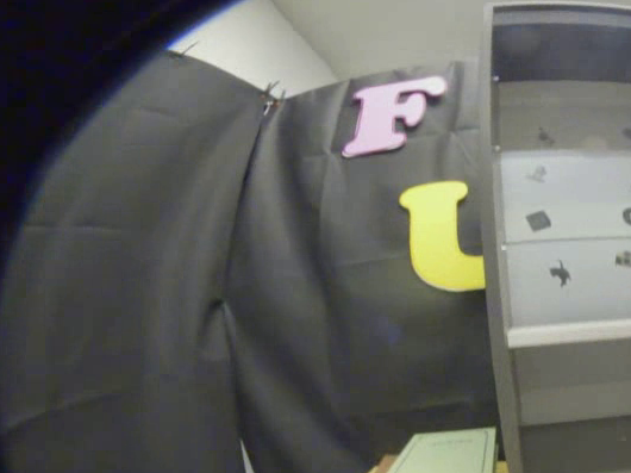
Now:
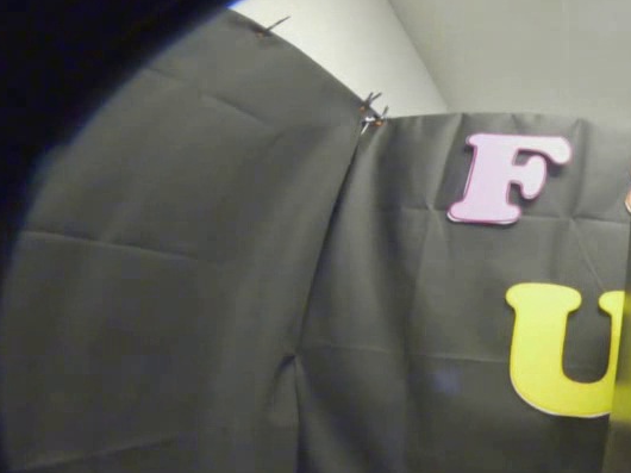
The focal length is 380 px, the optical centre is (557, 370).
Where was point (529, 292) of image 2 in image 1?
[420, 193]
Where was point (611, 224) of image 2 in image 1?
[483, 127]
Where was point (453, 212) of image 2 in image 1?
[346, 150]
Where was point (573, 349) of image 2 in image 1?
[466, 229]
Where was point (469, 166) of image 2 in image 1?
[358, 114]
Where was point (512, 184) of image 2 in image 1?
[396, 118]
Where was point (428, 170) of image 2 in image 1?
[322, 125]
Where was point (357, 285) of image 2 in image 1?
[271, 226]
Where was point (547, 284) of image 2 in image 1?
[435, 183]
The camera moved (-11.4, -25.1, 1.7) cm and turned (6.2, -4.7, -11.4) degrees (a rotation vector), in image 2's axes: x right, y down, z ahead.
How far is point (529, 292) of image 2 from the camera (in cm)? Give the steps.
In image 1: (420, 193)
Lens distortion: too large to triangulate
Estimated depth ≈ 86.2 cm
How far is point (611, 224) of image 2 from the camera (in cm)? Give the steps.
In image 1: (483, 127)
Lens distortion: too large to triangulate
Estimated depth ≈ 88.6 cm
